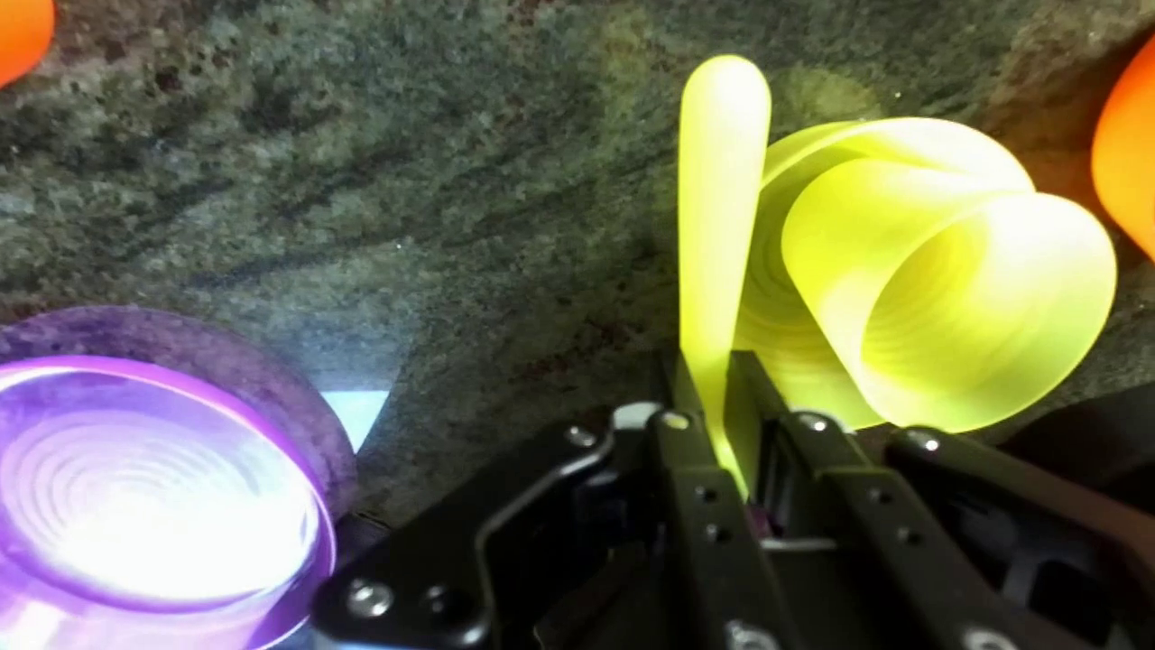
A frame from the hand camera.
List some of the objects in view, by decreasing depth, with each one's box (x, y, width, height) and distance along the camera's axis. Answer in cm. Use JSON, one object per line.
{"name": "purple cup", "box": [0, 356, 336, 294], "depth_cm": 30.9}
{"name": "yellow cup", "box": [735, 117, 299, 311], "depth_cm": 28.0}
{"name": "yellow cup", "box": [781, 158, 334, 274], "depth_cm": 23.4}

